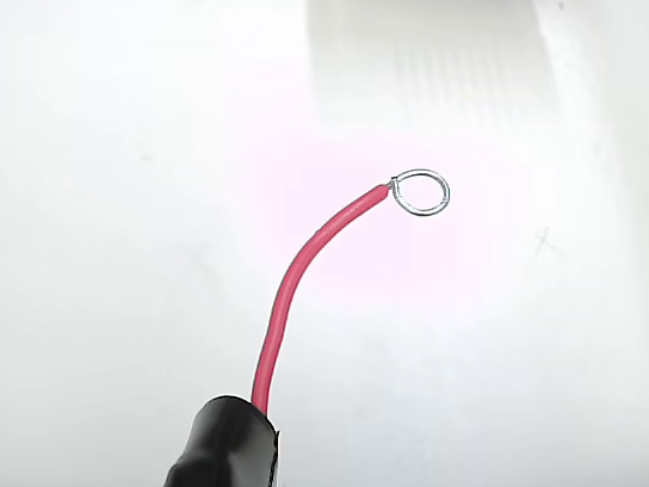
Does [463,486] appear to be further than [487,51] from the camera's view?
No

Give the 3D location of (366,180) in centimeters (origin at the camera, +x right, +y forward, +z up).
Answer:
(1.3, 26.3, 2.0)

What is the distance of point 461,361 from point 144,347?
0.093 m

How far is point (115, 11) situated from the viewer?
293mm

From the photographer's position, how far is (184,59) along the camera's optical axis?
283 millimetres

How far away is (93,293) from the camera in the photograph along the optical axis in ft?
0.798

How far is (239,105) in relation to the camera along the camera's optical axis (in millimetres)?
274

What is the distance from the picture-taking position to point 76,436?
0.733 ft

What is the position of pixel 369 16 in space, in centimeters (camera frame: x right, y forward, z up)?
(1.6, 29.4, 8.4)

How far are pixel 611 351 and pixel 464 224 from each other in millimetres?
62

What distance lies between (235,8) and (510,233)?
0.427 ft

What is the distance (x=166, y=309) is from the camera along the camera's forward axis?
242mm

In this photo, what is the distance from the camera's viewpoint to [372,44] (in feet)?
0.943

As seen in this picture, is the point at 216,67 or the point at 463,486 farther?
the point at 216,67

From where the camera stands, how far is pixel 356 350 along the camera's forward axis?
238 millimetres

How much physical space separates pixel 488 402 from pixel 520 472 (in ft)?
0.076
